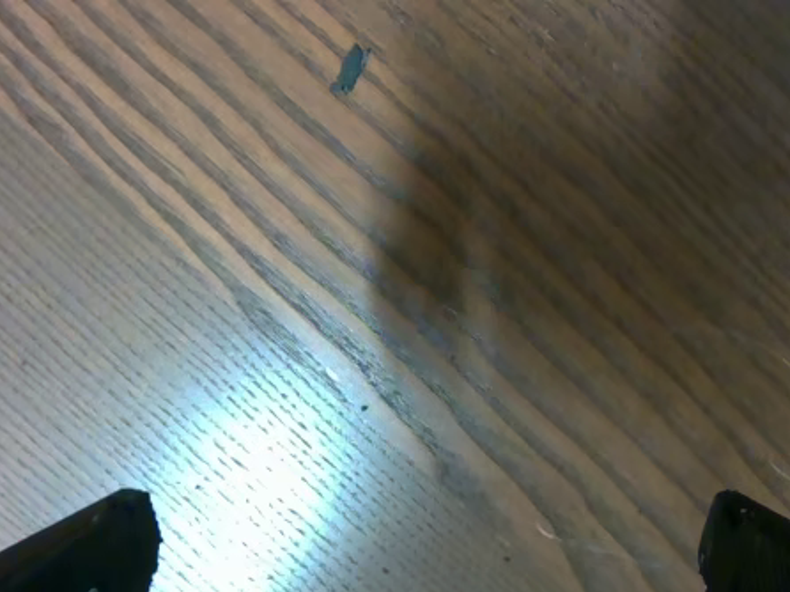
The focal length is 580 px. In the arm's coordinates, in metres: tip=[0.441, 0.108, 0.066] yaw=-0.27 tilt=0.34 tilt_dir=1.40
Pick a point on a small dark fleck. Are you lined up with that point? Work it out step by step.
Small dark fleck: at (356, 55)
Where the gripper would land: (425, 399)
Offset right in the image: about -0.019 m
Offset up in the image: about 0.100 m
Image right, in the arm's axes = (cos(yaw), sin(yaw)) = (cos(-0.27), sin(-0.27)) = (0.964, -0.267)
Image up, in the arm's axes = (-sin(yaw), cos(yaw)) = (0.267, 0.964)
Move = offset right * image right + offset up * image up = -0.019 * (0.964, -0.267) + 0.100 * (0.267, 0.964) = (0.008, 0.101) m
New position = tip + move = (0.441, 0.108) + (0.008, 0.101) = (0.449, 0.209) m
Length of the move = sqrt(0.008^2 + 0.101^2) = 0.101 m
Lined up (within 0.02 m)? 0.101 >= 0.02, so no
